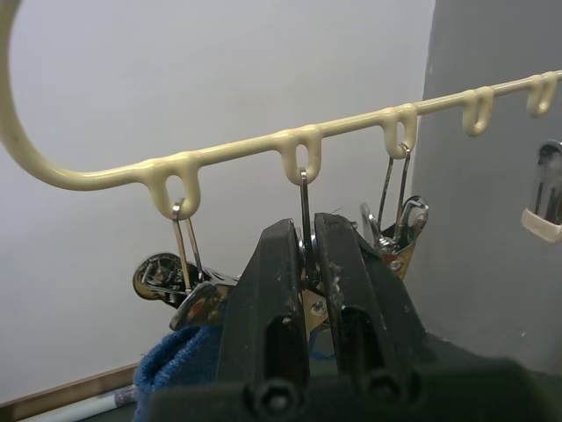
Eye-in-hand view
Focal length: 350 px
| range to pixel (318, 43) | 62.1 cm |
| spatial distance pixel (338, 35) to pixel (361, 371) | 68.2 cm |
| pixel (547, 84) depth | 17.0 cm |
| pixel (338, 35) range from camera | 63.7 cm |
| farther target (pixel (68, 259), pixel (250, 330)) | Pixel (68, 259) |
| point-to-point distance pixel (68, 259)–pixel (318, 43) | 60.8 cm |
